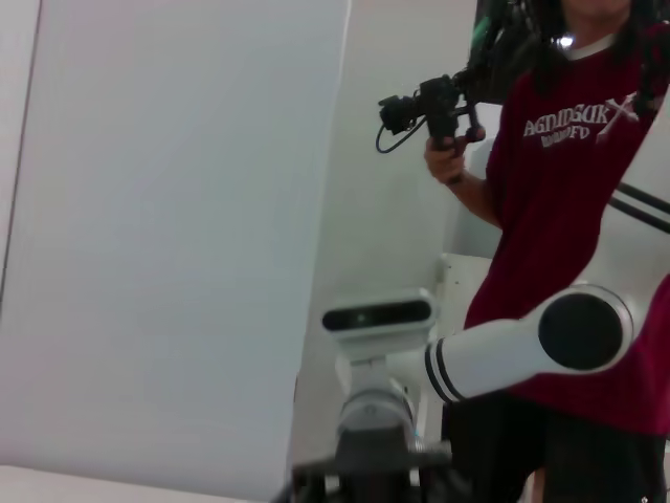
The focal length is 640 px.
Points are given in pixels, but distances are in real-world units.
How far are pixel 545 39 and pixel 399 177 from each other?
910mm

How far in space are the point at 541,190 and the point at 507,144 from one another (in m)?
0.143

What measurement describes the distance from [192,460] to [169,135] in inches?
16.60

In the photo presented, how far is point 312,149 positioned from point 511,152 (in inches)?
16.80

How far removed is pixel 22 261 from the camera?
2.639 ft

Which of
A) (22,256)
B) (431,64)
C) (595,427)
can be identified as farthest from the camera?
(431,64)

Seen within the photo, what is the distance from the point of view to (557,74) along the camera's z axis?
3.392ft

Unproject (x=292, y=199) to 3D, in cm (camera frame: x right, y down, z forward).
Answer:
(-4.7, -7.2, 84.5)

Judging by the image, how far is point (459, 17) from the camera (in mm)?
1937

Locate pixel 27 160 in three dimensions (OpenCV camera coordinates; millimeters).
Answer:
(-376, -117, 807)

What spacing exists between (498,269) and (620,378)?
24.8 cm

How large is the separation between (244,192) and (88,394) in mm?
325

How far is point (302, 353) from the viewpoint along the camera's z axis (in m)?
0.848

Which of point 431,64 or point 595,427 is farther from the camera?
point 431,64

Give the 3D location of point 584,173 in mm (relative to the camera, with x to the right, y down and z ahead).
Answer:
(384, -121, 963)

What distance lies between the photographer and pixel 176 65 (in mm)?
830

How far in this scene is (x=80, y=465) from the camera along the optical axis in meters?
0.816

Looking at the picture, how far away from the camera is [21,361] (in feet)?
2.640

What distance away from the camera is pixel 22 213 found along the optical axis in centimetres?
80.5

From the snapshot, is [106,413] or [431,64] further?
[431,64]

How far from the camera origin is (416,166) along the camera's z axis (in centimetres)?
195.2

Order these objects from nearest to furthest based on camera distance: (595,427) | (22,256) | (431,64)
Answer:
1. (22,256)
2. (595,427)
3. (431,64)

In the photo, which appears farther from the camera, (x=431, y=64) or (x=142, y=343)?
(x=431, y=64)
